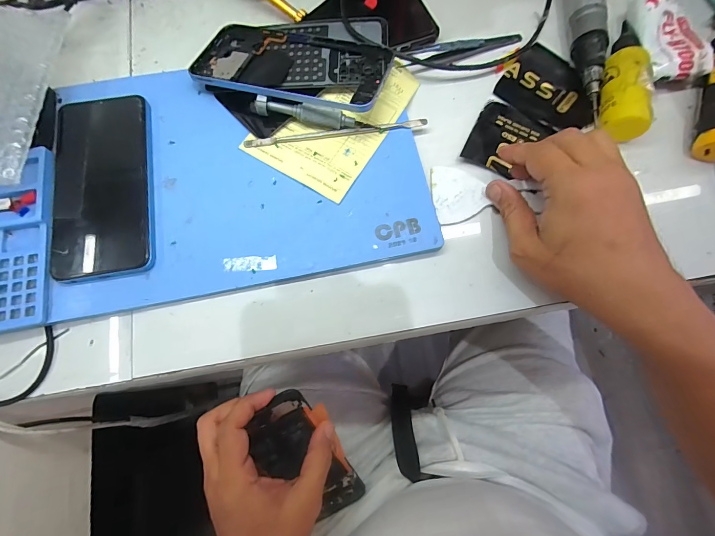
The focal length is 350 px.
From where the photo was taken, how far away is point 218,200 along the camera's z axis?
0.975 ft

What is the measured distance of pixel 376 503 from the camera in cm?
35.6

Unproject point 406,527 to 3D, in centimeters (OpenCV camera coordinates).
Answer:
(4.3, 22.9, 30.9)

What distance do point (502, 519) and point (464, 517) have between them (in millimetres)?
30

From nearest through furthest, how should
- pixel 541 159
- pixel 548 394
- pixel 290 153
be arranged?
pixel 541 159 → pixel 290 153 → pixel 548 394

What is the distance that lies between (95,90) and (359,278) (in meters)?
0.307

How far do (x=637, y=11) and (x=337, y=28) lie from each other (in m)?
0.293

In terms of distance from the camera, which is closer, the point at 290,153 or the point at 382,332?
the point at 382,332

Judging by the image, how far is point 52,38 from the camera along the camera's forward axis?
301 millimetres

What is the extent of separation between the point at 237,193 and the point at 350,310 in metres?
0.139

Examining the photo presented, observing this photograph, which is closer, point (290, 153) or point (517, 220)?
point (517, 220)

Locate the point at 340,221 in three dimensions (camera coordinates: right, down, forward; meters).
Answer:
(-0.015, -0.039, 0.291)

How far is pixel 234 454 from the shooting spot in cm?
27.2

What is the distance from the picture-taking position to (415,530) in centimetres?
30.1

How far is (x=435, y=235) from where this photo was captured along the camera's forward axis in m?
0.285

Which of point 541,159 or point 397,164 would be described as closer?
point 541,159

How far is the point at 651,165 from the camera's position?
32.1 cm

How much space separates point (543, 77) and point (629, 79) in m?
0.071

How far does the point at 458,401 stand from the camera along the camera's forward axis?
45.3 cm

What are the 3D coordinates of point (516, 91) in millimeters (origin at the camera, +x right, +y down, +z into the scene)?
(154, -172, 339)

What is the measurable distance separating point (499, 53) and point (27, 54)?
1.382ft

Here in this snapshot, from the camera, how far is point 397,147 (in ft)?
1.015

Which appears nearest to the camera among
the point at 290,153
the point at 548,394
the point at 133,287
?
the point at 133,287
